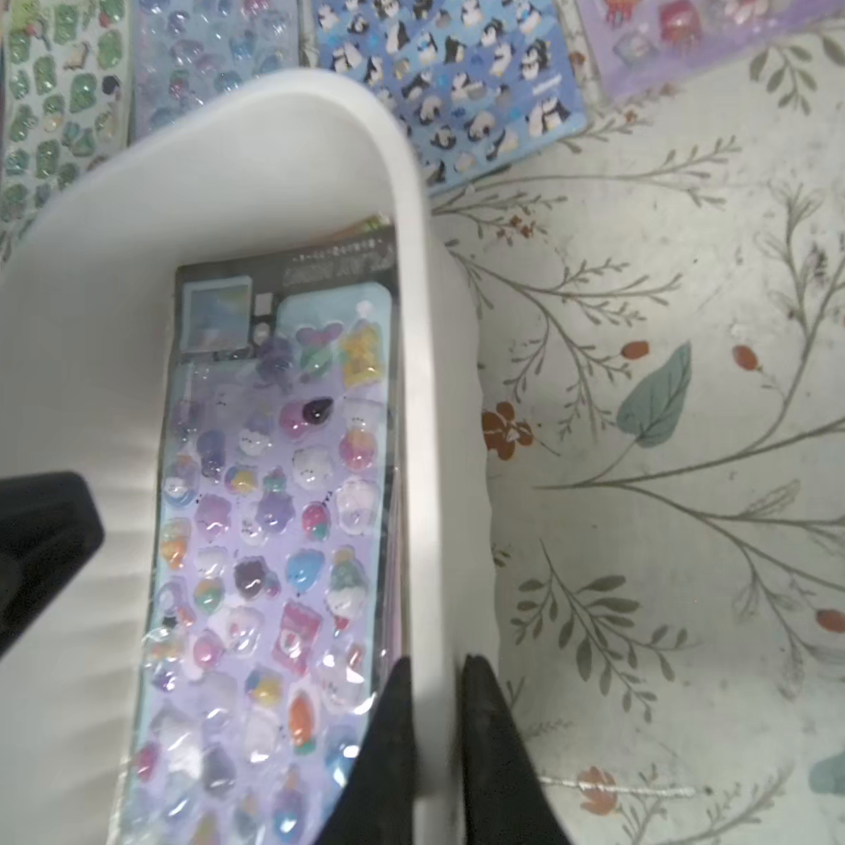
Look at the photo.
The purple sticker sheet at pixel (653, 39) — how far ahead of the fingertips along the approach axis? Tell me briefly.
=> Around 138 mm forward.
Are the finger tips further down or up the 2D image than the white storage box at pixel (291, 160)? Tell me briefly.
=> The finger tips are further down in the 2D image.
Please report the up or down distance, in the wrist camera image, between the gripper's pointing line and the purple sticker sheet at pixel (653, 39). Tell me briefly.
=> Just 123 mm up.
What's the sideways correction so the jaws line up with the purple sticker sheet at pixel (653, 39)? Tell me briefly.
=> Something like 70 mm right.
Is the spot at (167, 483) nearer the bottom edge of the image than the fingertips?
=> No.
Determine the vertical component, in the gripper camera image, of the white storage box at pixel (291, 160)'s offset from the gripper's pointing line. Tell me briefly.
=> Should be 88 mm up.
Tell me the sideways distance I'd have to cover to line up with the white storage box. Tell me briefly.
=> 42 mm left, roughly.
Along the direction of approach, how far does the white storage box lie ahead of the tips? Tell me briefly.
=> Around 79 mm forward.
